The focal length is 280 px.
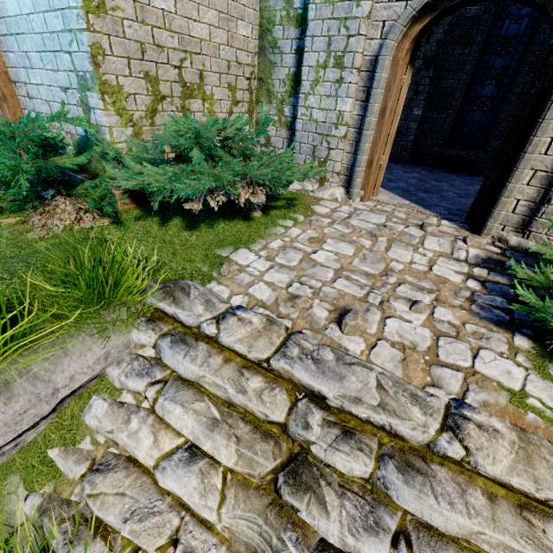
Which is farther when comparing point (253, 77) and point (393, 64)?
point (253, 77)

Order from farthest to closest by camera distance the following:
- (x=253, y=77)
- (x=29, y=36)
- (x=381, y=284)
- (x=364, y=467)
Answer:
1. (x=253, y=77)
2. (x=29, y=36)
3. (x=381, y=284)
4. (x=364, y=467)

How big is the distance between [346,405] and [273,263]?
1.83 m

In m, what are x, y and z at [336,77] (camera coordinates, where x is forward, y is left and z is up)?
(4.30, -0.93, 3.10)

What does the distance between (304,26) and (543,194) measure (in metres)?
4.32

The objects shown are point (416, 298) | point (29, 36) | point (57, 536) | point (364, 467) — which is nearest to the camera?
point (364, 467)

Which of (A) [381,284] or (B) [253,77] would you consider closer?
(A) [381,284]

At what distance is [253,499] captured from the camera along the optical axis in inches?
78.9

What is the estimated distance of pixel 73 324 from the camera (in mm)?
2350

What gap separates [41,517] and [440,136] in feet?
35.4

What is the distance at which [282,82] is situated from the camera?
16.4 ft

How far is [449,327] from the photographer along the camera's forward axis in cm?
264

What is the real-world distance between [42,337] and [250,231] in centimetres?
259

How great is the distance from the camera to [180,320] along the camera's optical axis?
275 cm

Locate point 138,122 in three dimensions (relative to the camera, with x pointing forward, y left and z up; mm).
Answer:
(3869, 1929, 2158)

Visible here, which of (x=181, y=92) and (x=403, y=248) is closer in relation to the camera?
(x=403, y=248)

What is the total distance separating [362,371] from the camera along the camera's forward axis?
7.57 feet

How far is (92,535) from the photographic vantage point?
2045 mm

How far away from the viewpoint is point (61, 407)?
247 cm

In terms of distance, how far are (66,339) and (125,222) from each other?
2079mm

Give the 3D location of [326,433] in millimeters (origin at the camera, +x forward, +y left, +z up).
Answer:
(2029, -365, -1151)

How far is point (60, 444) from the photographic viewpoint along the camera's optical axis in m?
2.37

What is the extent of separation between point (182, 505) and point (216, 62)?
5751 mm
